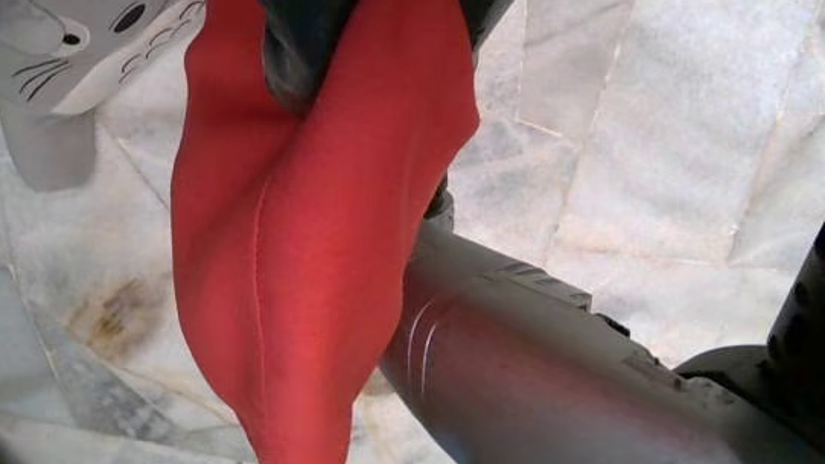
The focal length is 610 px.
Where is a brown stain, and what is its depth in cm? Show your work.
Pixel: (119, 320)
Edges: (104, 295), (147, 338)
Size in the image = √((147 - 104)² + (338 - 295)²) = 61 px
Actual size ≈ 9.4 cm
Depth = focal length · actual size / size in the image = 610 · 9.4 / 61 = 94.0 cm
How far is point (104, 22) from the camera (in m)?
0.63
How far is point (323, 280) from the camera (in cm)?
7.0
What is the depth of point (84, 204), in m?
0.85
